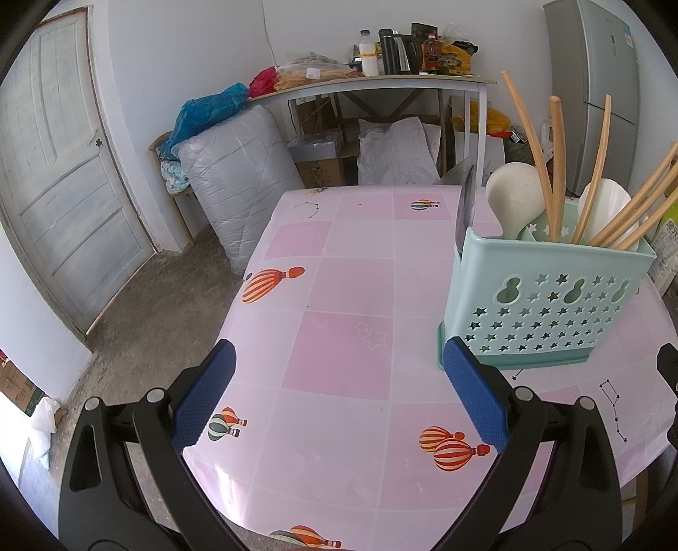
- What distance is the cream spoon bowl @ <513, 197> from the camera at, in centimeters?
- 16.3 centimeters
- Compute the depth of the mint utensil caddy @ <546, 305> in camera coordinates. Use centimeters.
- 14.3 centimeters
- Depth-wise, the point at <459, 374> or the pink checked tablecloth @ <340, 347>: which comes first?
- the point at <459, 374>
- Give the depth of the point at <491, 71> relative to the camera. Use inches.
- 53.3 inches
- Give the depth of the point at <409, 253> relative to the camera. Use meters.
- 0.344 meters
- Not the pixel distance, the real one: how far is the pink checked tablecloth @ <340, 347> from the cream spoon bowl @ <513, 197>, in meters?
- 0.206 meters
